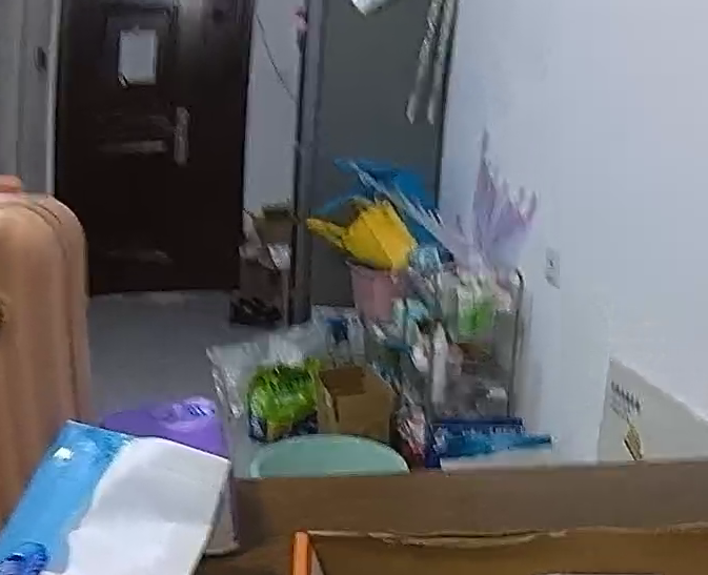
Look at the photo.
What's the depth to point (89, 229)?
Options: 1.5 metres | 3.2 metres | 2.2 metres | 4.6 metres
4.6 metres
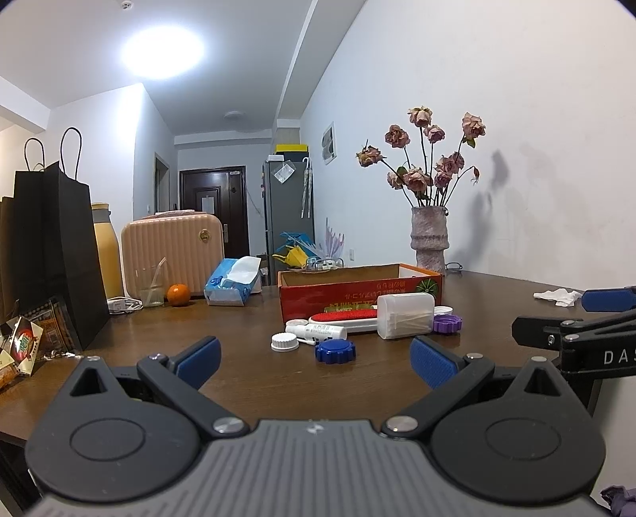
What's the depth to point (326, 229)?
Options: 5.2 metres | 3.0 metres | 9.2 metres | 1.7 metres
3.0 metres
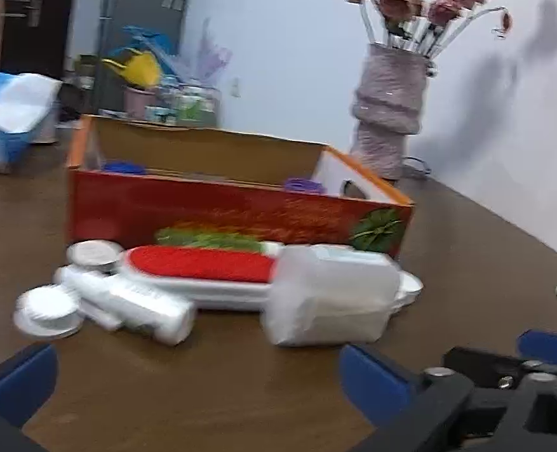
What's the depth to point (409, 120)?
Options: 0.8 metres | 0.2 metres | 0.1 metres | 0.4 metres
0.8 metres
